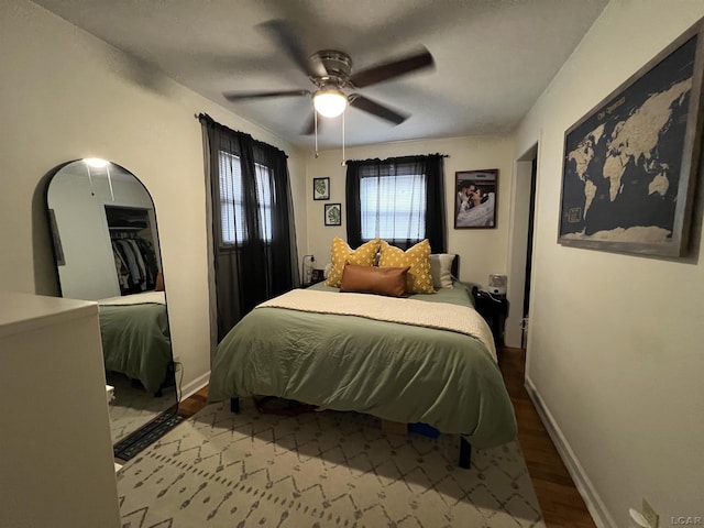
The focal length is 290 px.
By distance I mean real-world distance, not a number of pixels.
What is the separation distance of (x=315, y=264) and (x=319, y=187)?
1.09 meters

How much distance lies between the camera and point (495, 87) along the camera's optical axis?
7.12 feet

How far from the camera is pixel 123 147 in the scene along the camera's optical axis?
184cm

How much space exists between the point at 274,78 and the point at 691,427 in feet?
8.69

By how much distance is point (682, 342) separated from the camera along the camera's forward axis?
2.93 feet

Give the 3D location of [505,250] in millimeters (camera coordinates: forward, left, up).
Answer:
(3355, -1807, 162)

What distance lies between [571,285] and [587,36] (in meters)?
1.36

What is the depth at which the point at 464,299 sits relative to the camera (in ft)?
8.30

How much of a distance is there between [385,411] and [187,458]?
1.20m

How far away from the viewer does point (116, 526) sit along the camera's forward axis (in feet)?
2.59

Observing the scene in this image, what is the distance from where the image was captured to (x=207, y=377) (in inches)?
100

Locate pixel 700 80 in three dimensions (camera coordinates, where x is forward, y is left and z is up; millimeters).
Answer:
(822, -1004, 528)

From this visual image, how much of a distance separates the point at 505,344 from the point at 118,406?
3.60 metres

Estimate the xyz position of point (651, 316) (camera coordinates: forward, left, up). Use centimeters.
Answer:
(102, -108, -19)

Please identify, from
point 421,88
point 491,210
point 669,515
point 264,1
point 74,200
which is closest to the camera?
point 669,515

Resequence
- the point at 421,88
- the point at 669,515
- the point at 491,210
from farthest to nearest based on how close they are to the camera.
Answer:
the point at 491,210 → the point at 421,88 → the point at 669,515

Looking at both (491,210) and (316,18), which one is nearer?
(316,18)

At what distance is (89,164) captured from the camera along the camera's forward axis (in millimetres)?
1658

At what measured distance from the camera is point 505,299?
3.18m

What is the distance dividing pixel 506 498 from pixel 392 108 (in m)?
2.82

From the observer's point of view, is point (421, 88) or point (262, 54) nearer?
point (262, 54)

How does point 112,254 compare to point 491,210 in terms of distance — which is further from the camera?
point 491,210

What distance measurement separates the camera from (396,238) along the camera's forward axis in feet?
11.9
